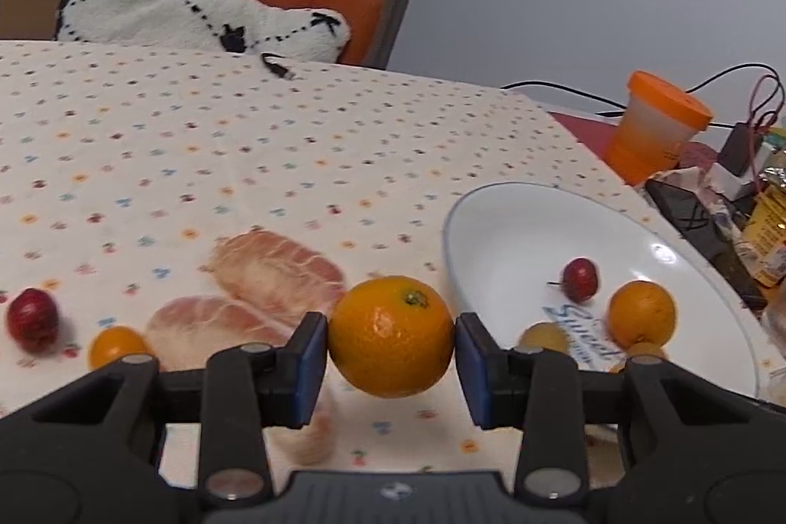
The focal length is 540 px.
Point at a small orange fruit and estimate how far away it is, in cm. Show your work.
Position in the image: (389, 339)
Endpoints: (390, 276), (390, 397)
Span in the image = 397 - 276 = 121 px
Physical span ~ 3.3 cm
Distance = focal length * physical span / span in the image = 540 * 3.3 / 121 = 14.7 cm
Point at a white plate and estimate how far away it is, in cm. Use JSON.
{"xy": [510, 237], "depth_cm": 33.1}
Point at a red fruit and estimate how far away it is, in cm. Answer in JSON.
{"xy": [33, 316], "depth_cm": 17.0}
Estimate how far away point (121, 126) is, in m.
0.331
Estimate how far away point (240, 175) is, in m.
0.330
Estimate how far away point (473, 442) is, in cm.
21.6
